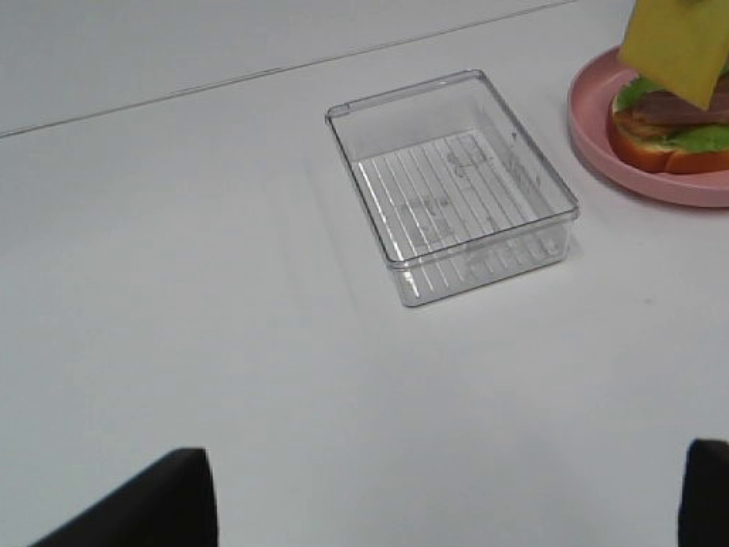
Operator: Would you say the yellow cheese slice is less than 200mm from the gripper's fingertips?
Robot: nope
